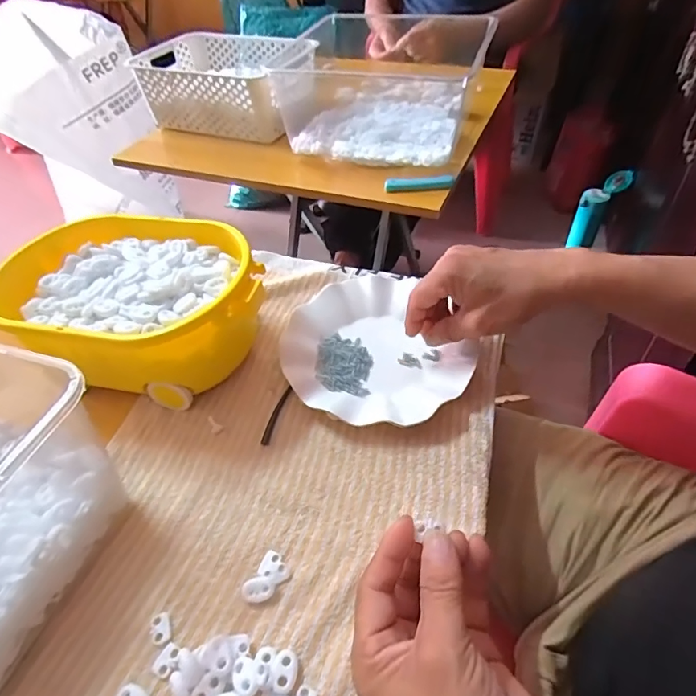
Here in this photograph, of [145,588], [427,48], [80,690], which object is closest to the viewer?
[80,690]

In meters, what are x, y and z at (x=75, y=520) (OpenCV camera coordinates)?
(-0.181, 0.115, 0.311)

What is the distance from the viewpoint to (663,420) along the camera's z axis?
0.420 metres

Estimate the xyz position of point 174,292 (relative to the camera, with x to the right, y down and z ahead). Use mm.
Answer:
(-153, -49, 411)

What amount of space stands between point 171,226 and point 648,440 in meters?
0.507

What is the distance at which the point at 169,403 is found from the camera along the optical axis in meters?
0.427

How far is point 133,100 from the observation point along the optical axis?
1.179 metres

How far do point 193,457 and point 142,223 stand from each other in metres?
0.247

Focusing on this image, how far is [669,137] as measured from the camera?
3.289 feet

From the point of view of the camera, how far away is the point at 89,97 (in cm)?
114.2

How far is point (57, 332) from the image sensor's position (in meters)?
0.366

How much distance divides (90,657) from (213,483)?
13.3cm

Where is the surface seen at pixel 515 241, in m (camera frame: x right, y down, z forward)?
(0.532, -0.338, 1.479)

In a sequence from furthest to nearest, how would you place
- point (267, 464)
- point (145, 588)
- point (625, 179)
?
point (625, 179) → point (267, 464) → point (145, 588)

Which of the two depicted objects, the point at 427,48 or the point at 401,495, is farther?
the point at 427,48

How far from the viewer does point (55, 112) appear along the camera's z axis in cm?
113.4

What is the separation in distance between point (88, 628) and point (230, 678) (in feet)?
0.372

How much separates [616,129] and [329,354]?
4.583ft

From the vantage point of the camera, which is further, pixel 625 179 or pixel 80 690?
pixel 625 179

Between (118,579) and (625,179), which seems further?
(625,179)

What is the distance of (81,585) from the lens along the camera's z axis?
1.114 ft

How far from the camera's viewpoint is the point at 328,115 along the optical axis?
32.37 inches

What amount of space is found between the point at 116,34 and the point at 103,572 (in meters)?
1.288
